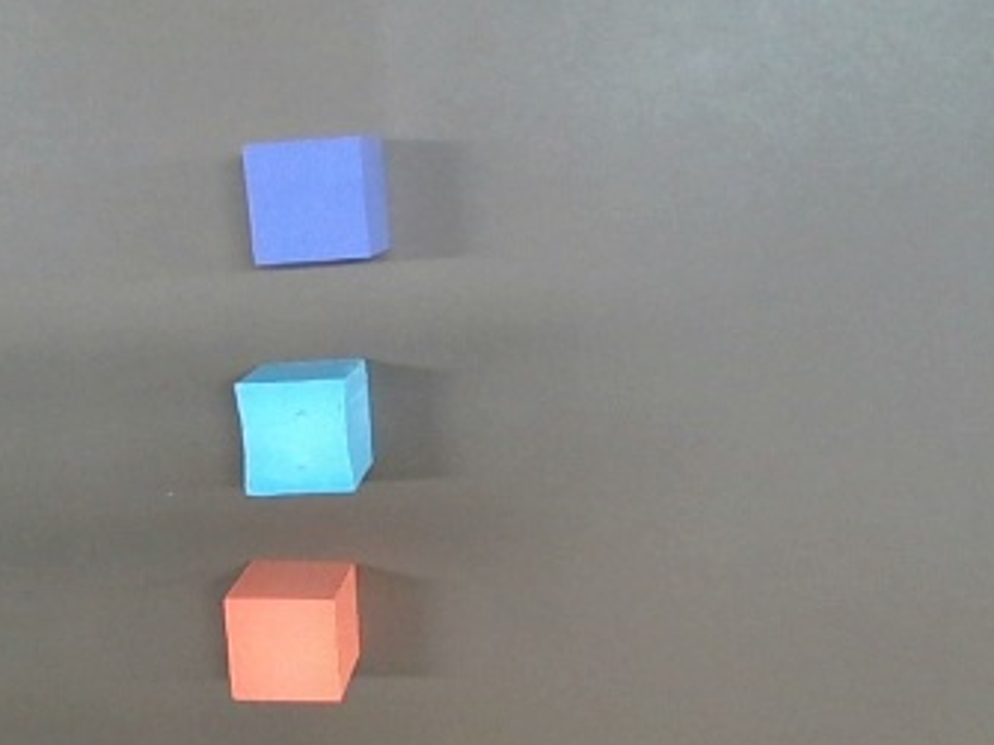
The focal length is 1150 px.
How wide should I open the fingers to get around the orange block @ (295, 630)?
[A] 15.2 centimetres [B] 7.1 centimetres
B
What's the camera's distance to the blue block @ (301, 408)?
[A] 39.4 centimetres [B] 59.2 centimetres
B
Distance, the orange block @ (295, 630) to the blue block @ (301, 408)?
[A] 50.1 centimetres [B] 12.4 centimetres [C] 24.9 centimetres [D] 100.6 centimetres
B
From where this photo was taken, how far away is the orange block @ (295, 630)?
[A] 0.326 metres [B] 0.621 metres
B
